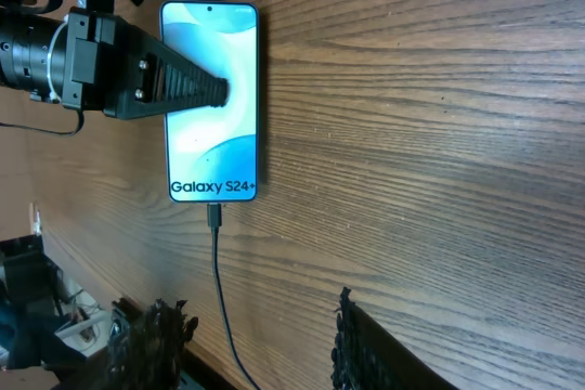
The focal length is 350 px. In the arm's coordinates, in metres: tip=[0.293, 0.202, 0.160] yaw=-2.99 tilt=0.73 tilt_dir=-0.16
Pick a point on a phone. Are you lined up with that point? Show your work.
Phone: pixel (209, 30)
Going straight down, the gripper lands at: (440, 203)
Error right in the image ≈ -0.163 m
Error up in the image ≈ 0.116 m
Image right, in the arm's axes = (cos(yaw), sin(yaw)) = (cos(-2.99), sin(-2.99)) = (-0.989, -0.151)
Image up, in the arm's axes = (-sin(yaw), cos(yaw)) = (0.151, -0.989)
Move = error right · image right + error up · image up = -0.163 · (-0.989, -0.151) + 0.116 · (0.151, -0.989) = (0.179, -0.090) m
New position = tip + move = (0.293, 0.202) + (0.179, -0.090) = (0.472, 0.112) m
Distance to move = √(0.179² + (-0.090)²) = 0.200 m
Lined up (within 0.02 m)? 0.200 ≥ 0.02, so no
